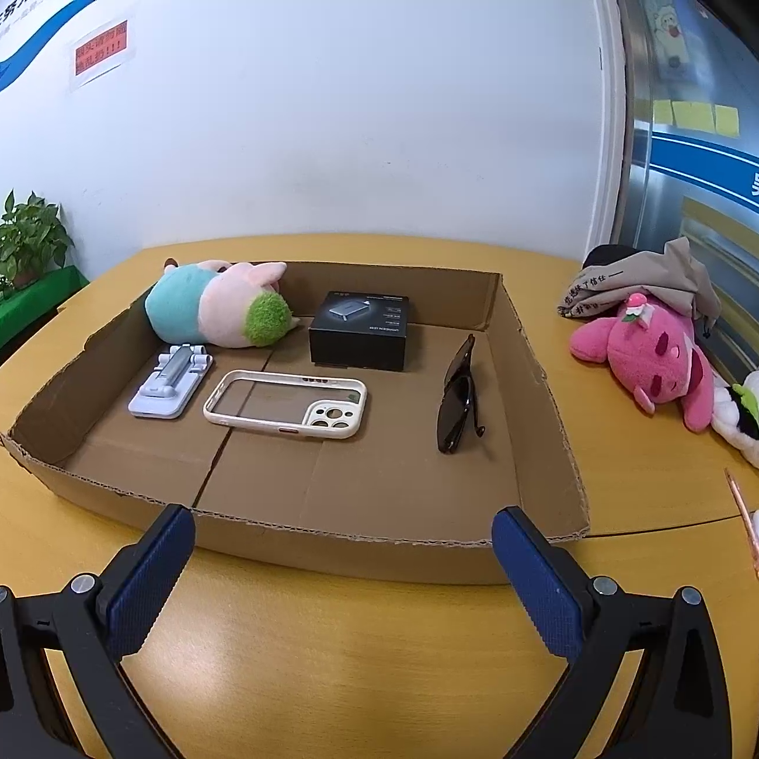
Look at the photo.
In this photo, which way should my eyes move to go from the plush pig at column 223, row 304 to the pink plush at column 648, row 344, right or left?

Right

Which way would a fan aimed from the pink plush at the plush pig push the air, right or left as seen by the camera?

Left

